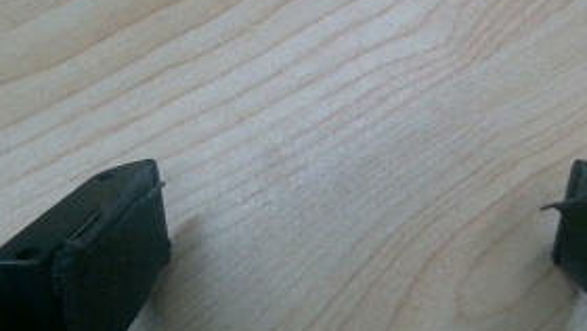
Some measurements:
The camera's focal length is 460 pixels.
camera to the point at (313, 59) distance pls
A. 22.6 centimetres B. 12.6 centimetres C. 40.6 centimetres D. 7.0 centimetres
B
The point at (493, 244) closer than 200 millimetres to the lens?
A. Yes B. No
A
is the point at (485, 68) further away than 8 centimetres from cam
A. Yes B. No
A
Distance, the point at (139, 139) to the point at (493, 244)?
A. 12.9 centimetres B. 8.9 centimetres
B
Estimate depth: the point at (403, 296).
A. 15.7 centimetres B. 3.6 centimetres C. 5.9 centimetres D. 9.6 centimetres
D
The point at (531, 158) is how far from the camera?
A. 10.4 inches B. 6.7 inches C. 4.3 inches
C
